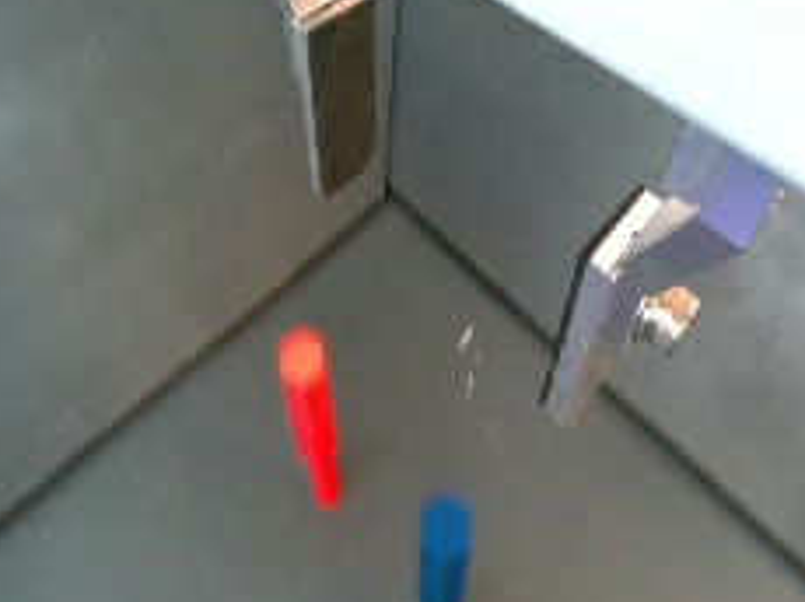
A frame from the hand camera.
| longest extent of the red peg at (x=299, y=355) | 0.10 m |
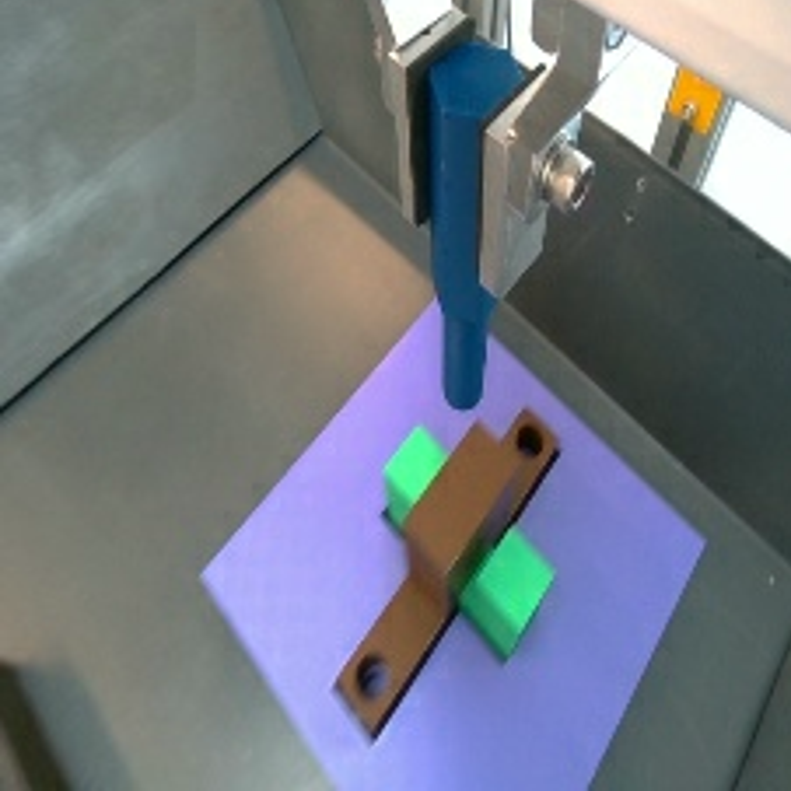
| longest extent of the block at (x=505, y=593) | 0.05 m |
